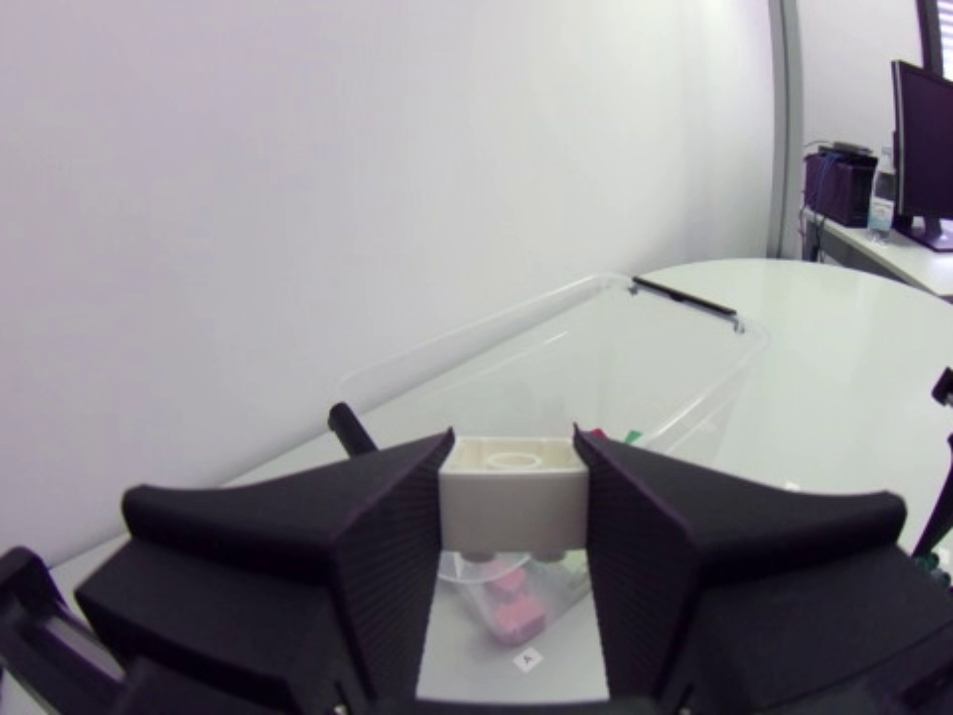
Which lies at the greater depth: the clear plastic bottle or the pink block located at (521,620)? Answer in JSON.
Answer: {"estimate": "clear plastic bottle"}
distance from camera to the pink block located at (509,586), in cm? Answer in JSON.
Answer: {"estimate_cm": 22}
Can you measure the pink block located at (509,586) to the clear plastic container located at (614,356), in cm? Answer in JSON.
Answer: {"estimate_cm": 27}
